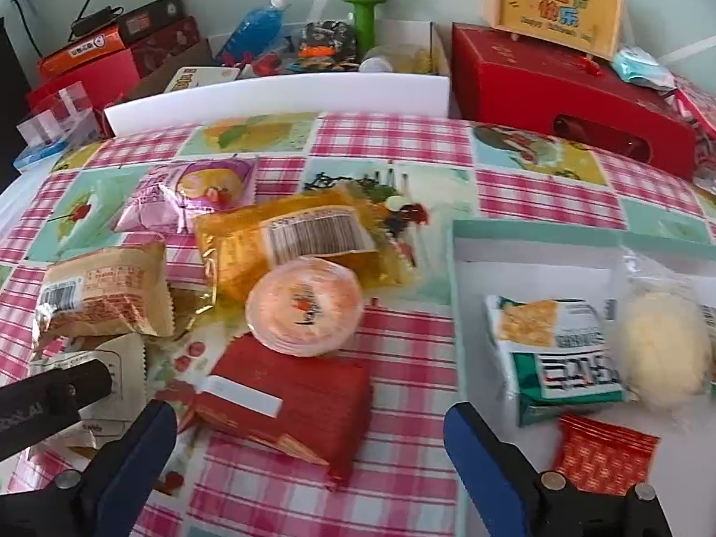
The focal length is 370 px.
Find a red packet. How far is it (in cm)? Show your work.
Pixel: (308, 408)
Edge pixels: (267, 445), (306, 357)
Span in pixels = sqrt((306 - 267)^2 + (445 - 357)^2) = 96 px
True span ≈ 3.8 cm
Depth = focal length * true span / span in pixels = 370 * 3.8 / 96 = 14.6 cm
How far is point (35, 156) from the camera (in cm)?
43.8
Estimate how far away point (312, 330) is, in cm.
14.5
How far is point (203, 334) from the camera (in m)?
0.19
